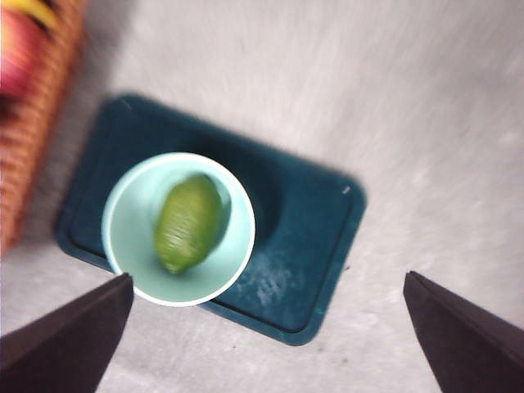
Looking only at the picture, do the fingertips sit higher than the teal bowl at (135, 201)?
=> no
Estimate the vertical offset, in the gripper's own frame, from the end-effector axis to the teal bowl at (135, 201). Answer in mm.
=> down by 42
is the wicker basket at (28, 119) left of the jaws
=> yes
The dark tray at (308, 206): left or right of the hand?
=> right
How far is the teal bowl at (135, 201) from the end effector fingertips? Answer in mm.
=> 212
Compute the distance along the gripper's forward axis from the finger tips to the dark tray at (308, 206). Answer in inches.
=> 8.4
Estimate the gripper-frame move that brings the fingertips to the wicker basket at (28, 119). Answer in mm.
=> left by 191 / up by 22 / forward by 192
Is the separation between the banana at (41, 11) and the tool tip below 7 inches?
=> no
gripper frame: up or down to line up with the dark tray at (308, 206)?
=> down
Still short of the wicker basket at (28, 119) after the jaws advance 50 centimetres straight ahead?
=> no
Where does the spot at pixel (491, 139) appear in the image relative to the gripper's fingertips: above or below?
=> above
